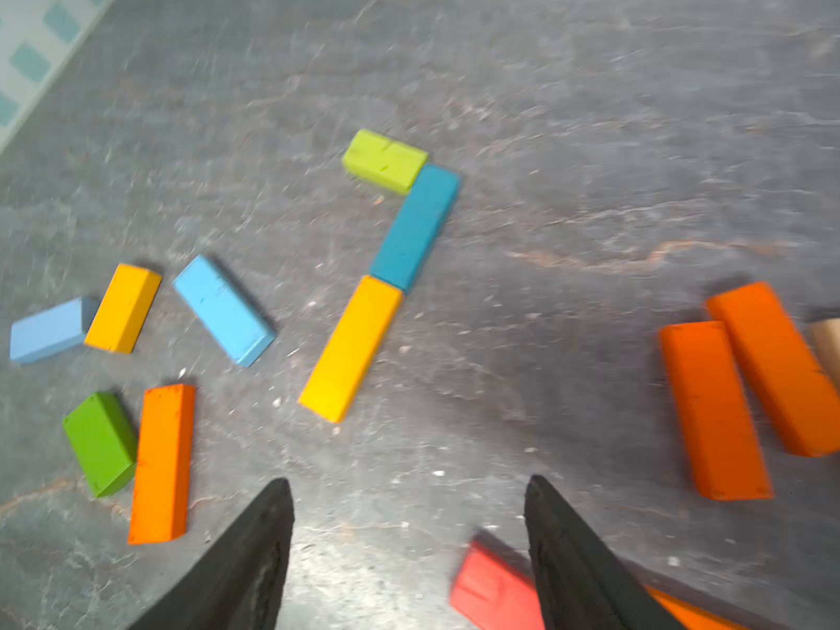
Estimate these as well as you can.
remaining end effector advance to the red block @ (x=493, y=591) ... 42 mm.
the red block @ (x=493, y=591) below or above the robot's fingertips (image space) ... Below.
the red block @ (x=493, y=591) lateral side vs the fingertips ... Right.
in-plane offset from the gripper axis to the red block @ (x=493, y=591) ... 44 mm right, then 124 mm down.
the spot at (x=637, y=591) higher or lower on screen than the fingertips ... Lower.
